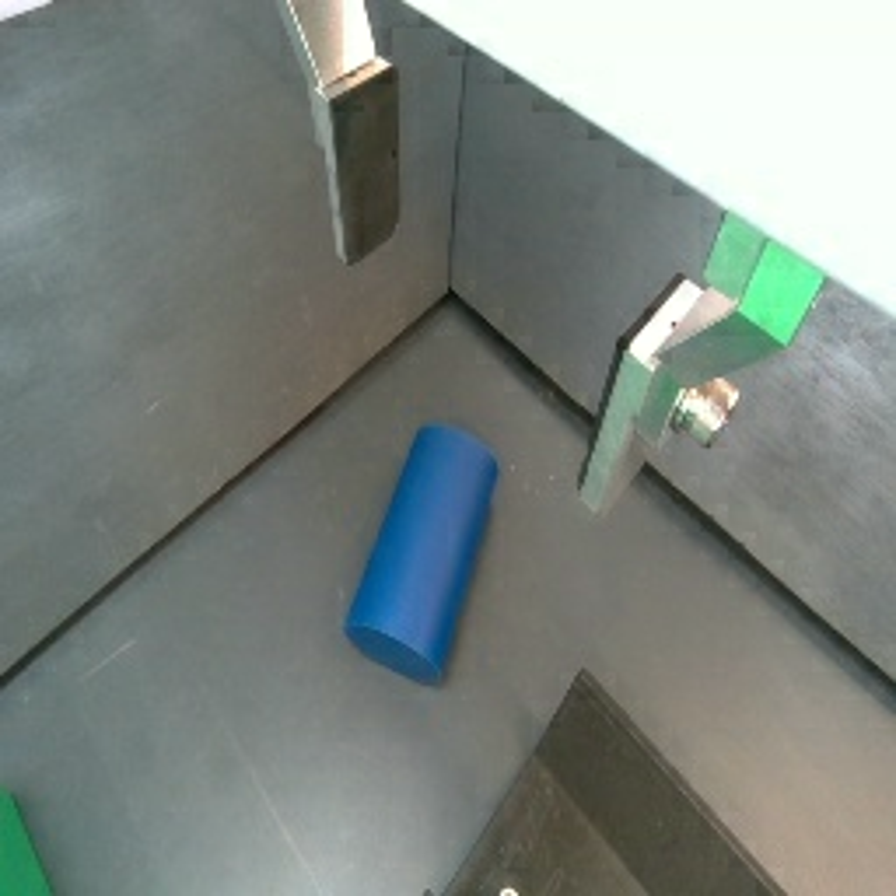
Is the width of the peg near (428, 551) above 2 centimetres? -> yes
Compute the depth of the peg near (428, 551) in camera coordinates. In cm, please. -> Roughly 27.9 centimetres.
